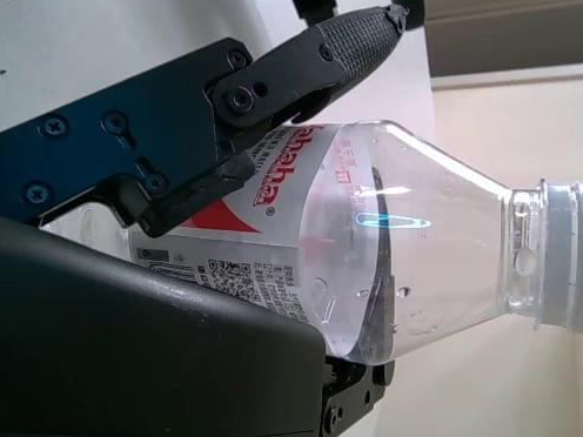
As for the spot at 9,80 and the spot at 448,105, the farther away is the spot at 448,105.
The spot at 87,325 sits 0.056m from the camera.
Measured from the camera, the closer of the spot at 166,113 and the spot at 236,15 is the spot at 166,113.
From the lens, the spot at 75,179 is about 0.072m away.
The spot at 19,108 sits 0.151m from the camera.
The segment joining the spot at 87,325 and the spot at 75,179 has a length of 0.027m.
The spot at 9,80 and the spot at 448,105 sit about 0.983m from each other.
